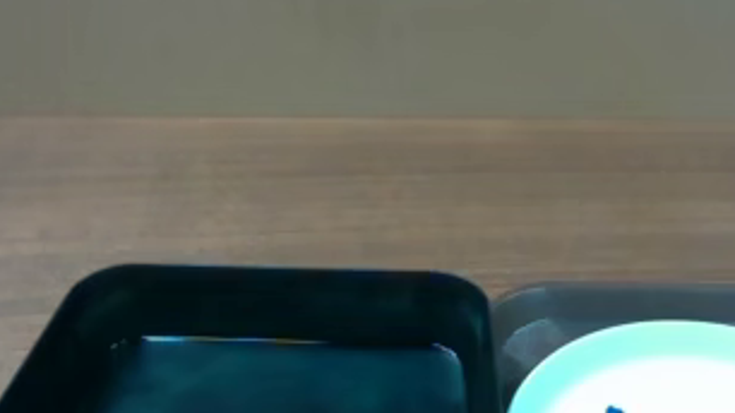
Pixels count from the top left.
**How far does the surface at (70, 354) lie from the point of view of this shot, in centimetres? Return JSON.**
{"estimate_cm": 34.3}

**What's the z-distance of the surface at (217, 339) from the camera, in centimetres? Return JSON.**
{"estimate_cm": 38.0}

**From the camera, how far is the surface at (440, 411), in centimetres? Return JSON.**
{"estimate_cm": 33.8}

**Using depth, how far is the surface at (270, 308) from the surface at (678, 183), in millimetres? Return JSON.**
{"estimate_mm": 310}

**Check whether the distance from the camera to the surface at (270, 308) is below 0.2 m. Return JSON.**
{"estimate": false}

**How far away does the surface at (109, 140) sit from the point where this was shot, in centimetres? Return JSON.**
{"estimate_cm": 58.6}

